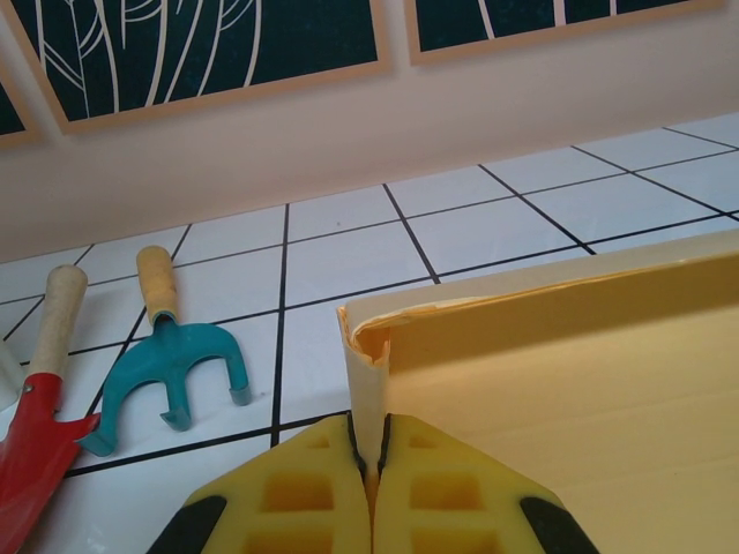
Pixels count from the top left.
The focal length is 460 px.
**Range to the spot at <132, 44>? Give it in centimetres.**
It's roughly 41.6 cm from the lens.

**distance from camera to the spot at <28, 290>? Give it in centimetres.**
The camera is 37.7 cm from the spot at <28, 290>.

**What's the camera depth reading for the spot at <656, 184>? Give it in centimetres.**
Looks like 34.4 cm.

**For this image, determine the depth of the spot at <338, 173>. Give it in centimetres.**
Somewhere near 48.9 cm.

